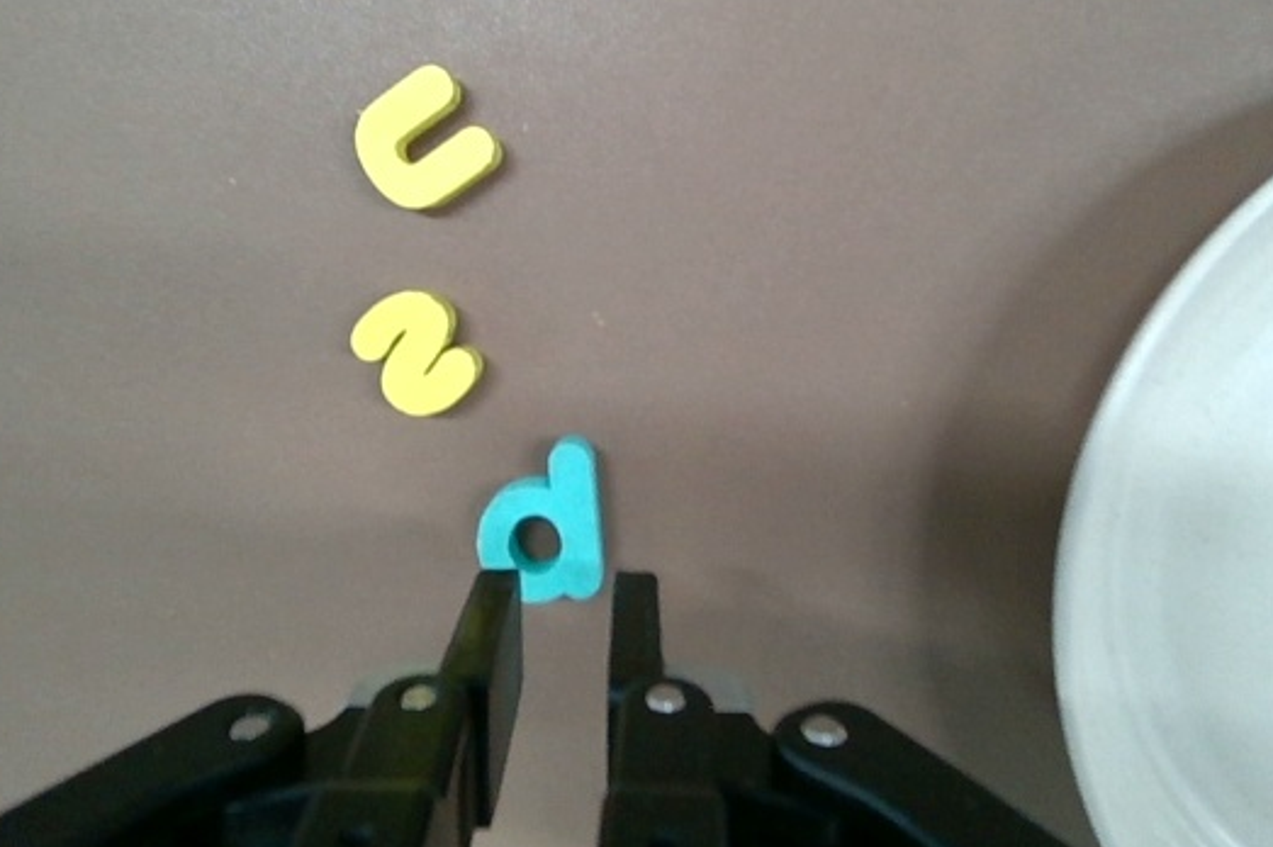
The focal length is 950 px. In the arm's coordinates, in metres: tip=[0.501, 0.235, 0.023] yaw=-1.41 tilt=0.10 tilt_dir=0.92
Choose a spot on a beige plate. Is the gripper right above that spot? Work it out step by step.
Beige plate: at (1259, 529)
Going straight down, the gripper lands at: (585, 583)
Offset right in the picture: about 0.130 m
Offset up in the picture: about 0.010 m
Picture right, in the arm's axes = (cos(yaw), sin(yaw)) = (cos(-1.41), sin(-1.41)) = (0.160, -0.987)
Picture up, in the arm's axes = (-sin(yaw), cos(yaw)) = (0.987, 0.160)
Move = offset right * picture right + offset up * picture up = 0.130 * (0.160, -0.987) + 0.010 * (0.987, 0.160) = (0.031, -0.127) m
Goal = tip + move = (0.501, 0.235) + (0.031, -0.127) = (0.532, 0.108) m
Length of the move = sqrt(0.031^2 + (-0.127)^2) = 0.131 m
Lined up (within 0.02 m)? 0.131 >= 0.02, so no
